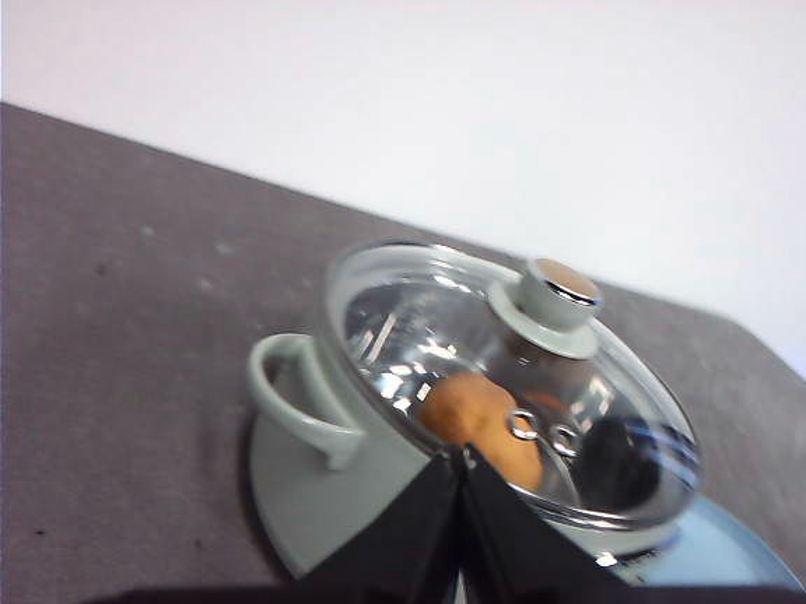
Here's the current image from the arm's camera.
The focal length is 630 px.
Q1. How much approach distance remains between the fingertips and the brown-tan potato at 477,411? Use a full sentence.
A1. Depth-wise, along the approach, the brown-tan potato at 477,411 lies in front of the fingers by 219 mm.

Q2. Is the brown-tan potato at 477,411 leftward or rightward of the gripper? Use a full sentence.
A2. To center on the brown-tan potato at 477,411, the arm must translate right.

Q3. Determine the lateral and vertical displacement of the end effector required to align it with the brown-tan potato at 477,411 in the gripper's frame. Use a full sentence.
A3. The in-plane displacement from the gripper axis to the brown-tan potato at 477,411 amounts to 12 mm to the right and 101 mm down.

